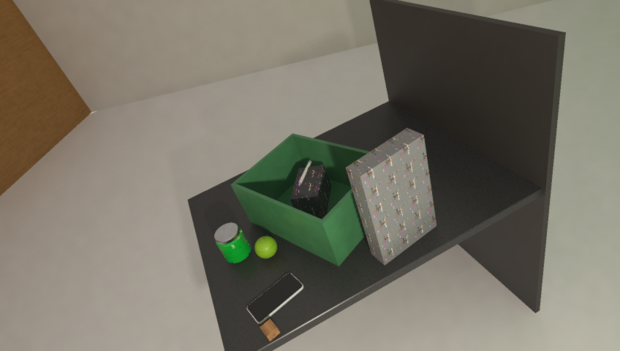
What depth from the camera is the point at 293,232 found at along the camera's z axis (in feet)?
3.791

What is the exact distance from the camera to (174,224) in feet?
8.285

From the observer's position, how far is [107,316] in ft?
6.759

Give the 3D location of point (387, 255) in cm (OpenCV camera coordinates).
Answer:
(20.6, 21.1, 103.6)

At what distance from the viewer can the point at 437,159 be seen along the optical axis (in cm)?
132.1

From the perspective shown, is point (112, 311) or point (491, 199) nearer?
point (491, 199)

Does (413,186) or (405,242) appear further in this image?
(405,242)

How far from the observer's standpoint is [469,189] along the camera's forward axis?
1.171 m

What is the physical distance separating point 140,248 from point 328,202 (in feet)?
5.336

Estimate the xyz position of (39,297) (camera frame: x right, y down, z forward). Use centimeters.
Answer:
(-162.0, 73.2, 234.5)

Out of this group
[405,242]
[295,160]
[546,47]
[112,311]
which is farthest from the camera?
[112,311]

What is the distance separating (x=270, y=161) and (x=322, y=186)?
0.690 ft

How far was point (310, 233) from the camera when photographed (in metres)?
1.078

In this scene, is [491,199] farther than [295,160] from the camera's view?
No

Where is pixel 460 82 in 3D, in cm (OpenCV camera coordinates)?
(46.6, -28.8, 121.0)

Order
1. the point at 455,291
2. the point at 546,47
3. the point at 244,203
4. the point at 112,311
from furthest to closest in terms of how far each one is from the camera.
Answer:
the point at 112,311 → the point at 455,291 → the point at 244,203 → the point at 546,47

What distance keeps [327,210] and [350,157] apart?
18.9 centimetres

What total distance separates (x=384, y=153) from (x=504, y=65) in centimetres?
41.7

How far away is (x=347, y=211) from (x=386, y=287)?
79.2 cm

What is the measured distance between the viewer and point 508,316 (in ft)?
4.784

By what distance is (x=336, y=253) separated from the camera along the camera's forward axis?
1066 mm

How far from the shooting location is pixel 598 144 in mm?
2000

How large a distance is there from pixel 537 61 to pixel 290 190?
0.847m
